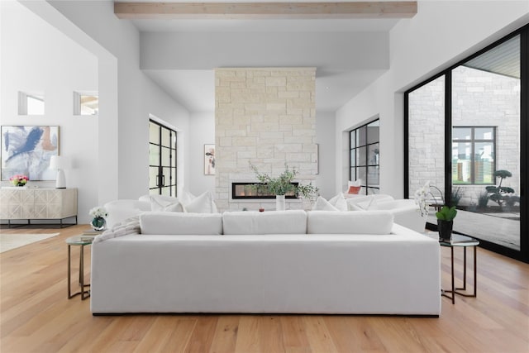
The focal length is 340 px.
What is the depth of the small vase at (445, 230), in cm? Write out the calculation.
Edge pixels: (445, 220), (445, 242)
True size ≈ 16.3 cm
Size in pixels = 242 - 220 = 22 px
Distance from the camera = focal length * true size / size in pixels = 340 * 16.3 / 22 = 251.9 cm
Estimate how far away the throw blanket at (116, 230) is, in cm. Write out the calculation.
Edge pixels: (94, 238), (140, 228)
True size ≈ 33.7 cm
Size in pixels = sqrt((140 - 94)^2 + (238 - 228)^2) = 47 px
Distance from the camera = focal length * true size / size in pixels = 340 * 33.7 / 47 = 243.8 cm
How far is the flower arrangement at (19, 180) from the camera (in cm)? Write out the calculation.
Edge pixels: (9, 180), (29, 180)
True size ≈ 34.7 cm
Size in pixels = 29 - 9 = 20 px
Distance from the camera = focal length * true size / size in pixels = 340 * 34.7 / 20 = 589.9 cm
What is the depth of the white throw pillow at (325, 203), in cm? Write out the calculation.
Edge pixels: (313, 209), (338, 209)
True size ≈ 19.8 cm
Size in pixels = 338 - 313 = 25 px
Distance from the camera = focal length * true size / size in pixels = 340 * 19.8 / 25 = 269.3 cm
